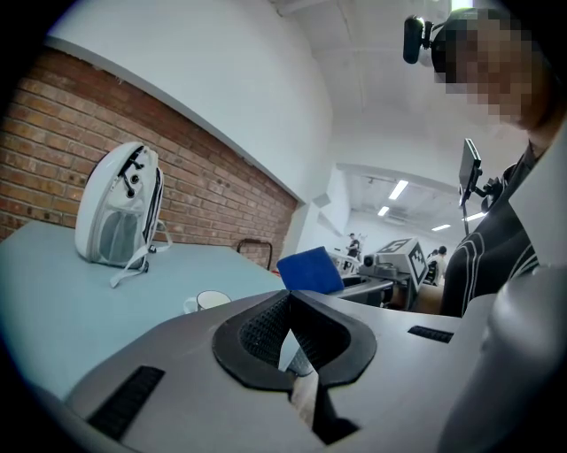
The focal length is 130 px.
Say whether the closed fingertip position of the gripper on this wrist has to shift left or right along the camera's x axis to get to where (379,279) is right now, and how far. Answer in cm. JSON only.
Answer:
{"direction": "right", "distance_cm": 12.5}

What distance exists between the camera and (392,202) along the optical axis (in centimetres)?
412.6

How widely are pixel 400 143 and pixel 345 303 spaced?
2242 millimetres

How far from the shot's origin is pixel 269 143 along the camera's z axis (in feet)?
2.99

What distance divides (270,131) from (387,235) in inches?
261.19

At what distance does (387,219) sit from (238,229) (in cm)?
667.3

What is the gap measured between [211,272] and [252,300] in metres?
0.56

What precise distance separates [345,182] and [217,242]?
12.509 ft

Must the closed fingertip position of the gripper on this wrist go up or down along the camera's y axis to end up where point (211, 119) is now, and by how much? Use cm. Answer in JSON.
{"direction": "up", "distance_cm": 58.9}

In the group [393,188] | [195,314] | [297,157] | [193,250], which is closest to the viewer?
[195,314]

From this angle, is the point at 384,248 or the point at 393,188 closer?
the point at 384,248

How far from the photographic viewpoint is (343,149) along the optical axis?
5.565 feet

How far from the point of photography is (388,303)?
15.2 centimetres

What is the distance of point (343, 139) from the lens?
1.70 m

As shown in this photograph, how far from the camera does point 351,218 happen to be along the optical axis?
6172mm

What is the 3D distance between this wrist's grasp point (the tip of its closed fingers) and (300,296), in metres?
0.02

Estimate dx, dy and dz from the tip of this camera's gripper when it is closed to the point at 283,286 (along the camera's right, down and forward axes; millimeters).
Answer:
(-21, 262, 545)

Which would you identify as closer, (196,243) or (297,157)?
(196,243)

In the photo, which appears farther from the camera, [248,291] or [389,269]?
[248,291]

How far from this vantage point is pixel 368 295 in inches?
5.37

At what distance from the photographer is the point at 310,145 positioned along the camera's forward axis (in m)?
1.42

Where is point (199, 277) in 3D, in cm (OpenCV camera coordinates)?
(-34.4, 20.7, 45.8)

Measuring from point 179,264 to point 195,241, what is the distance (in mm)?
340

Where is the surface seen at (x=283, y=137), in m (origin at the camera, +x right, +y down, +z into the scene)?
(-0.030, -0.740, 1.009)

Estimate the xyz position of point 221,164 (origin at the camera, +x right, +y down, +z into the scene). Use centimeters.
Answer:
(-43.1, -40.4, 78.6)

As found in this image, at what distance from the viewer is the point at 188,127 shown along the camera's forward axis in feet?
1.75

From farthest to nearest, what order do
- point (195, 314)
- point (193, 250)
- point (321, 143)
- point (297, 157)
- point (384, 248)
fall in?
point (321, 143)
point (297, 157)
point (193, 250)
point (384, 248)
point (195, 314)
